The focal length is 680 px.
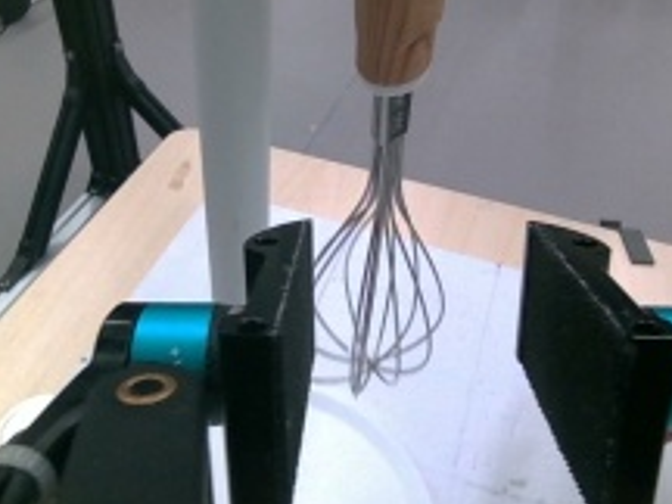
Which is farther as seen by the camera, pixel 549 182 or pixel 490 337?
pixel 549 182

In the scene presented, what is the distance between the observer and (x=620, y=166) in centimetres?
174.4

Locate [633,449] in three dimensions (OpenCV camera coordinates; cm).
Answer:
(3.5, 2.3, 7.8)

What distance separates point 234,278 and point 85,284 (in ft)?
1.09

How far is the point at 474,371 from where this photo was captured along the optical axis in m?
0.47

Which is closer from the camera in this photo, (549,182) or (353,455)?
(353,455)

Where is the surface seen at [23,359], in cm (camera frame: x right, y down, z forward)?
(-21.0, 7.2, 45.8)

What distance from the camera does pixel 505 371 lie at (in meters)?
0.47

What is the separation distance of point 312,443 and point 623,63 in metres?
2.14

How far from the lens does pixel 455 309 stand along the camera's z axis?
50.6cm

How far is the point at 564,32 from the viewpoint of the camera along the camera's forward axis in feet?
7.57

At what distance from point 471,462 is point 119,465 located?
0.39 m

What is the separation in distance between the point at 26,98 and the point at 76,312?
1446 mm

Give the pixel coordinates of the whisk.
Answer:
[384,278]

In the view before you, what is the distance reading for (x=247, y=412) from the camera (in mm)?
78

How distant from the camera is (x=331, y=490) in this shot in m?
0.39

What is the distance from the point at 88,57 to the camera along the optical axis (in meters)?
1.23

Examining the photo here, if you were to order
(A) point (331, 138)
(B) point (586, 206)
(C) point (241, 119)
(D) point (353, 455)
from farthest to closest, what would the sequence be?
(A) point (331, 138) → (B) point (586, 206) → (D) point (353, 455) → (C) point (241, 119)
